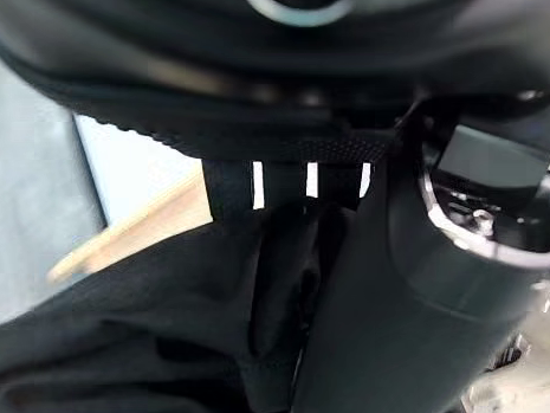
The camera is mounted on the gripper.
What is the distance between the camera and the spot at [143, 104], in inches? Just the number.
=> 2.6
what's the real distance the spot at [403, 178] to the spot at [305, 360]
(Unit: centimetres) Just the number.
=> 5.3
